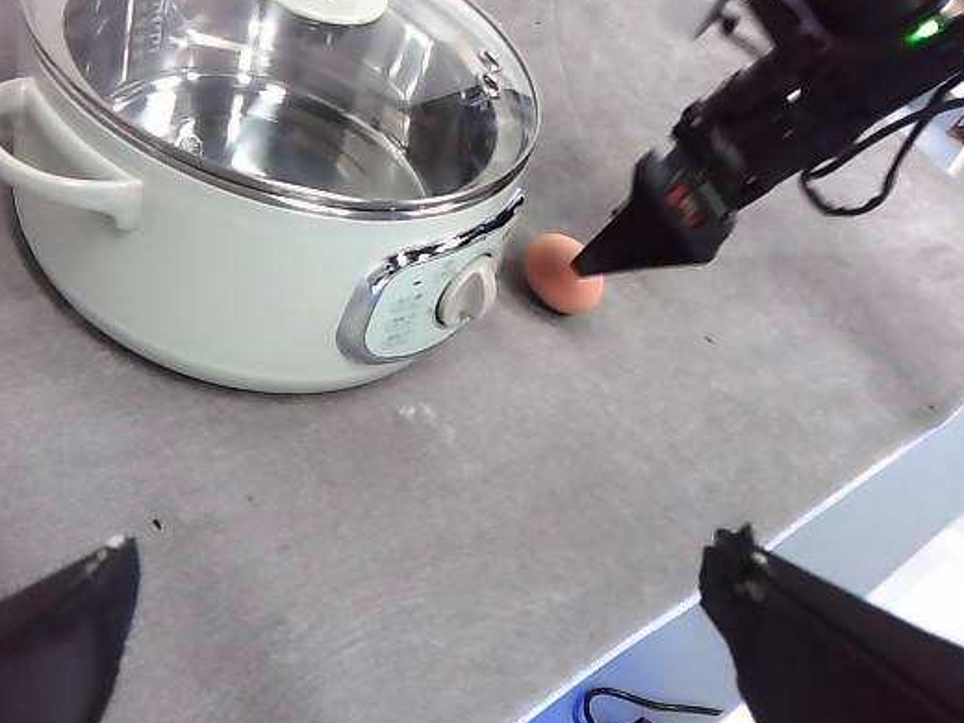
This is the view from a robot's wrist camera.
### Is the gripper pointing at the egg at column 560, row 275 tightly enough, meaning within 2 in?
No

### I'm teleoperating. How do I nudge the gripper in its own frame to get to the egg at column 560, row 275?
Right: 3.4 in / down: 1.7 in / forward: 16.0 in

